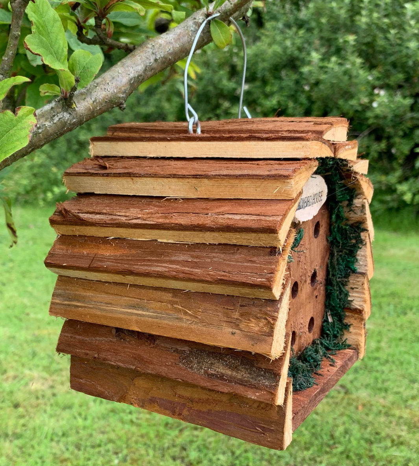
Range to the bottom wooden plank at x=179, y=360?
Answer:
397 millimetres
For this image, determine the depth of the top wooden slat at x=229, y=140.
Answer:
398 millimetres
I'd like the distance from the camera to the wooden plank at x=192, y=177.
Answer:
392 millimetres
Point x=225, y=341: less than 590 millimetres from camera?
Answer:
Yep
